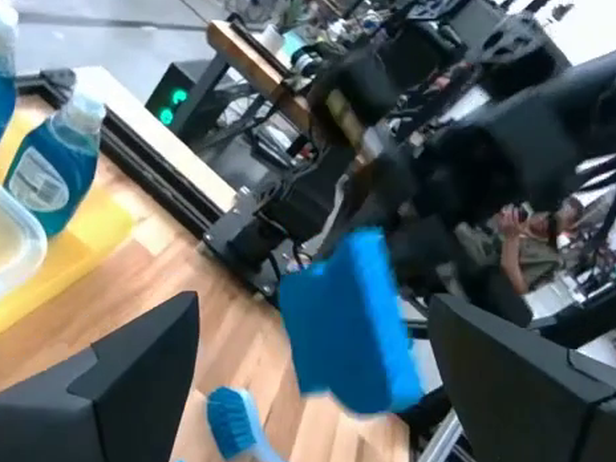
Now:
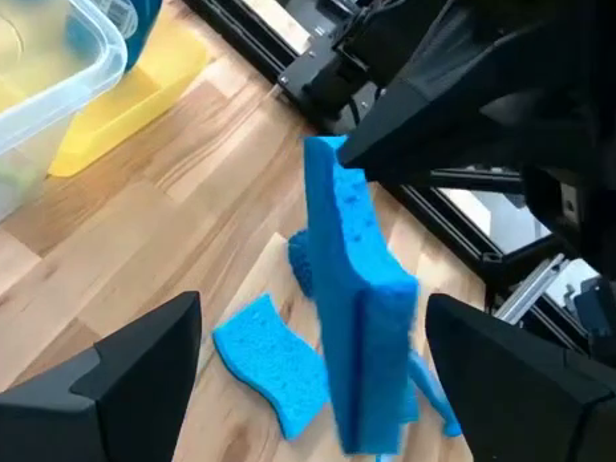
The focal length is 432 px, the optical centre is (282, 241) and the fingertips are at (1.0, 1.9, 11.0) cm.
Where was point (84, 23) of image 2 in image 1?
[9, 219]
